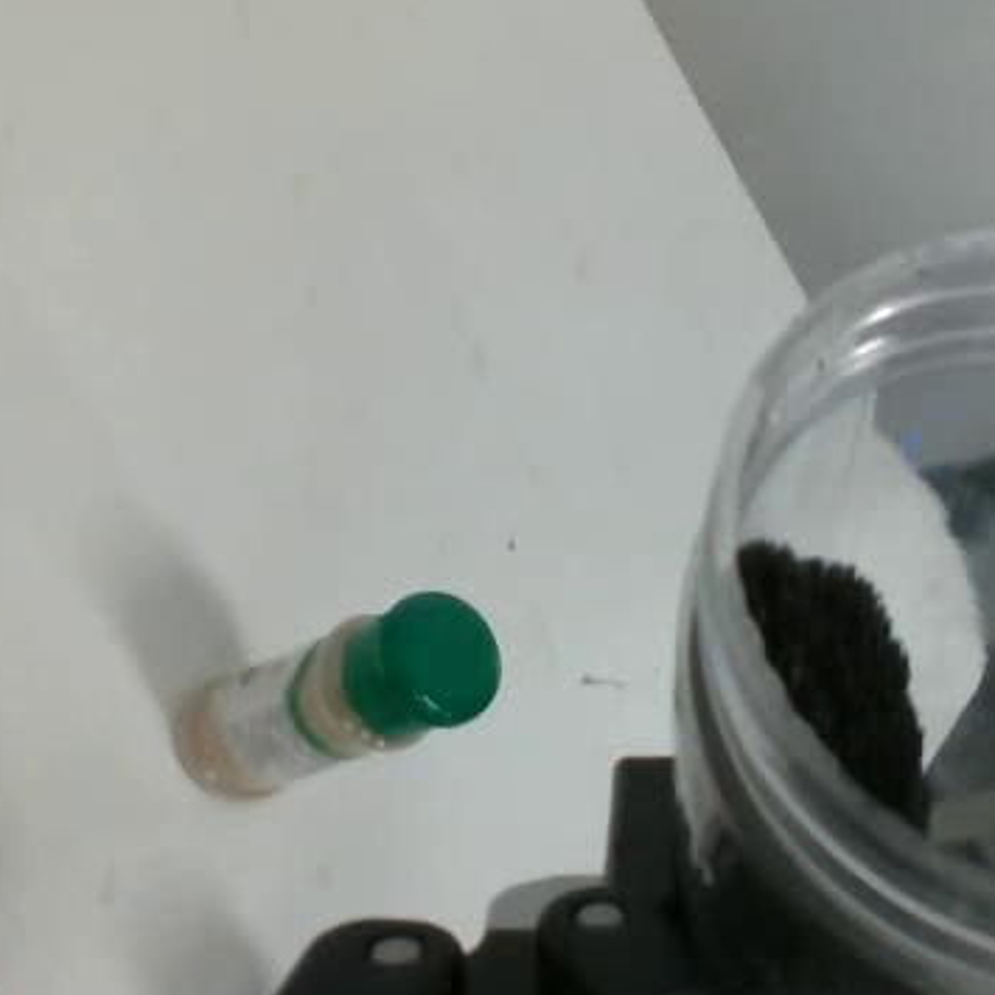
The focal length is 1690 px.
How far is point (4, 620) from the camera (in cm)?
46.3
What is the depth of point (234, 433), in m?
0.537
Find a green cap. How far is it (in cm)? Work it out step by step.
Pixel: (419, 671)
Edges: (358, 711), (487, 626)
Size in the image = sqrt((487 - 358)^2 + (711 - 626)^2) = 154 px
Actual size: about 4.0 cm
Distance from the camera = focal length * actual size / size in the image = 1690 * 4.0 / 154 = 43.9 cm
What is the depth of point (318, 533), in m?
0.551
